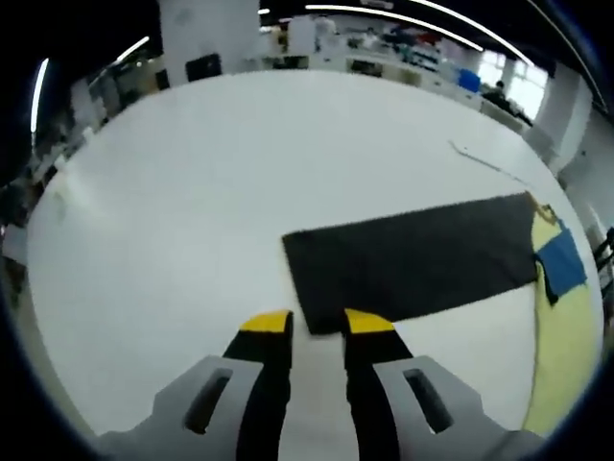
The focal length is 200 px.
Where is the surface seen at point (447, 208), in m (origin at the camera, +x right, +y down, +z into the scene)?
(0.152, -0.019, 0.198)

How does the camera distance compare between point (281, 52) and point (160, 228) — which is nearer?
point (160, 228)

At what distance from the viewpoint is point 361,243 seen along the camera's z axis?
16.9 cm

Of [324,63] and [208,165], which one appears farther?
[324,63]

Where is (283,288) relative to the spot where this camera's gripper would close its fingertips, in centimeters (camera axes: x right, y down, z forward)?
(-2.0, -0.4, 1.9)

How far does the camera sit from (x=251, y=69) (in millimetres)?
1834

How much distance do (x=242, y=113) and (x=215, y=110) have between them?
0.321 ft

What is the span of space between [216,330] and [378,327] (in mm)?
109

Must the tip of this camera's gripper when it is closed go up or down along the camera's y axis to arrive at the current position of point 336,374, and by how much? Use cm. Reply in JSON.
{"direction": "down", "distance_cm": 4.5}

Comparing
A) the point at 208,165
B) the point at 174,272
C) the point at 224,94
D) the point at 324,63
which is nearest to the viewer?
the point at 174,272

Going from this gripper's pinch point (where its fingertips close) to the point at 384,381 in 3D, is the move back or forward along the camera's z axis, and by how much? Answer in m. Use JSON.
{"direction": "back", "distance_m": 0.074}

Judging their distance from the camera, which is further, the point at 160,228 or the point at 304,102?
the point at 304,102

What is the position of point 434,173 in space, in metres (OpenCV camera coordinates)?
(0.165, -0.072, 0.242)

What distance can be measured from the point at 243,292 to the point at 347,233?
0.099 meters

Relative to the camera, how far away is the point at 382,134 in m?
0.300

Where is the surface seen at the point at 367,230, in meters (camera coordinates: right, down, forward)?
(0.047, 0.005, 0.178)

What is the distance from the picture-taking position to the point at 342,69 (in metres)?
1.592

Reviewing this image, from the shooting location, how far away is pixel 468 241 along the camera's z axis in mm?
170

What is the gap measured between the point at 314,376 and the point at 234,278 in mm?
93

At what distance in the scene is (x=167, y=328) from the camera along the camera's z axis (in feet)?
0.370

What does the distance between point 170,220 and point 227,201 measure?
70 mm

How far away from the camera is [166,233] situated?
169 mm

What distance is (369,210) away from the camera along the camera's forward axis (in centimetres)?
19.3

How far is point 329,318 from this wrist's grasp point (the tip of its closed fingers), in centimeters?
1.9

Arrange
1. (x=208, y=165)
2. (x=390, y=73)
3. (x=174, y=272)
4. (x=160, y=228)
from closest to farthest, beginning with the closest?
(x=174, y=272), (x=160, y=228), (x=208, y=165), (x=390, y=73)

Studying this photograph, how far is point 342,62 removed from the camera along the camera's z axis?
5.047 ft

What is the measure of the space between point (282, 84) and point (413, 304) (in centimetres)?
65.6
